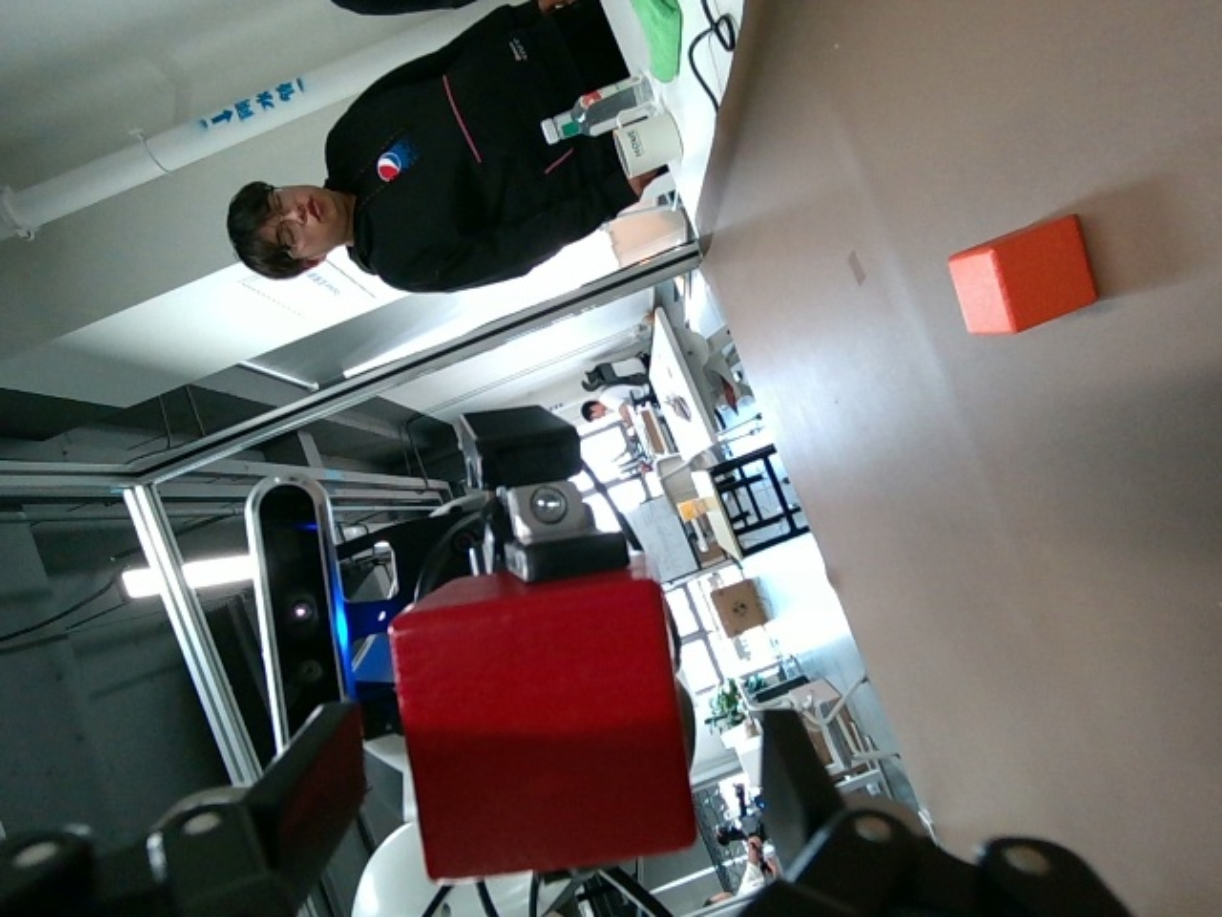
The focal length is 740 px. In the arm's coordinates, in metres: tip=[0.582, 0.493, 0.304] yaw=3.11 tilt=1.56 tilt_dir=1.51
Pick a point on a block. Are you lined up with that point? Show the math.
Block: pixel (543, 717)
Where the gripper would land if lowered straight down: right of the image
Gap right in the image ~ -0.015 m
Gap up in the image ~ 0.029 m
Image right, in the arm's axes = (cos(yaw), sin(yaw)) = (cos(3.11), sin(3.11)) = (-1.000, 0.032)
Image up, in the arm's axes = (-sin(yaw), cos(yaw)) = (-0.032, -1.000)
Move = gap right * image right + gap up * image up = -0.015 * (-1.000, 0.032) + 0.029 * (-0.032, -1.000) = (0.014, -0.029) m
New position = tip + move = (0.582, 0.493) + (0.014, -0.029) = (0.596, 0.464) m
Length of the move = sqrt(0.014**2 + (-0.029)**2) = 0.032 m
Lined up (within 0.02 m)? 0.032 >= 0.02, so no
